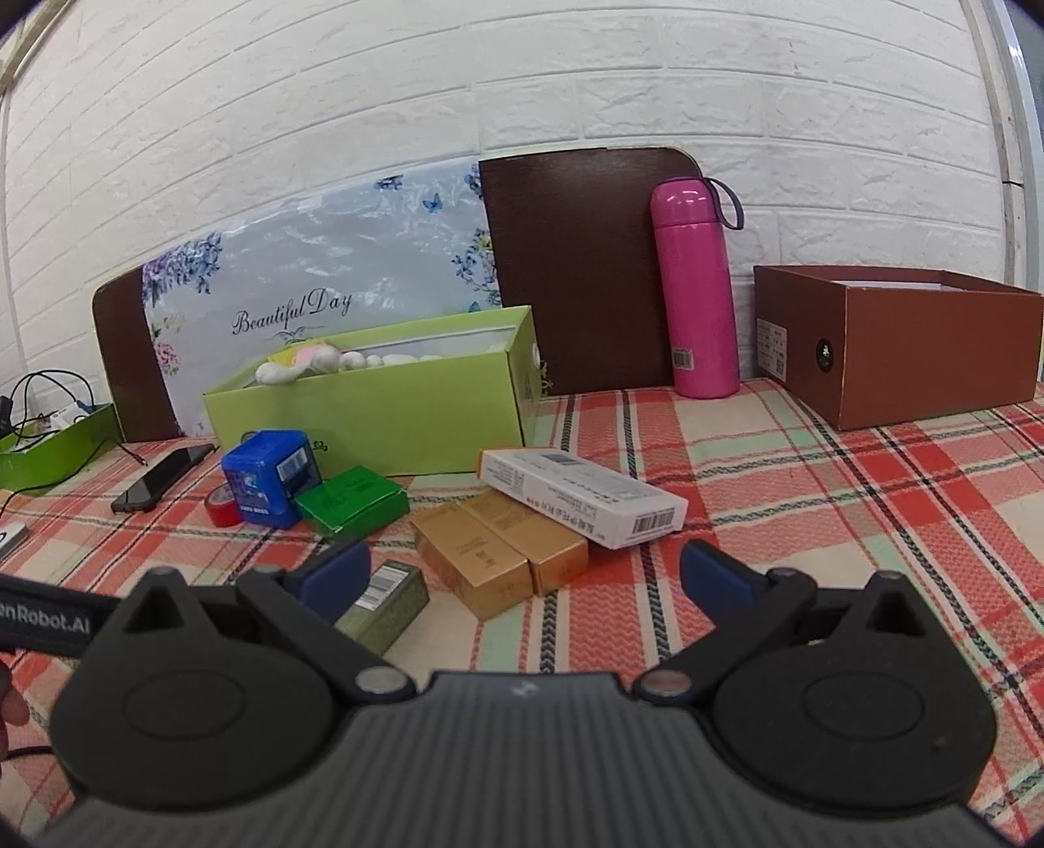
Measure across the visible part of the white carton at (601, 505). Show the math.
True size ≈ 12.2 cm
Opposite edges: (481, 458), (670, 532)
Size in the image = √((670 − 481)² + (532 − 458)²) = 203 px
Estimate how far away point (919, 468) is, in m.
0.257
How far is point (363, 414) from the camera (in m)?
0.346
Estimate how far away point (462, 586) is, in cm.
22.9
